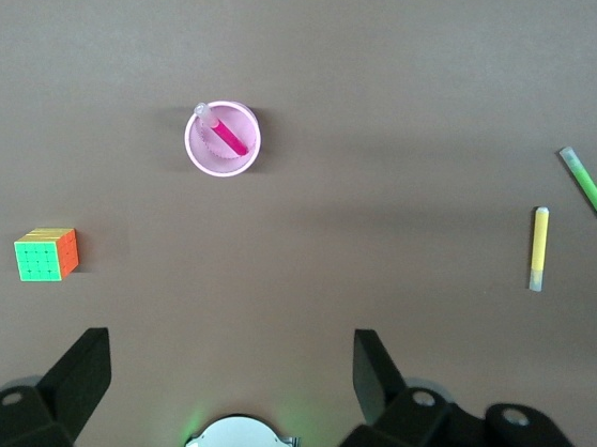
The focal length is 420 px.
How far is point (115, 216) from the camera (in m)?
0.62
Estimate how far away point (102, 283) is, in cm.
64.5
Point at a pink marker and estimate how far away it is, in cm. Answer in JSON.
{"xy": [203, 112], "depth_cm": 48.0}
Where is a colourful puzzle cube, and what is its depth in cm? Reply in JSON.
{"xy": [46, 252], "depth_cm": 56.9}
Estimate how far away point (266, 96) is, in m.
0.57
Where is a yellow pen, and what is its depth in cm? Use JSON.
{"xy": [544, 212], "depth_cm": 59.7}
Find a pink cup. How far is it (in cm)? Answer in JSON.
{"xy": [213, 156], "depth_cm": 57.3}
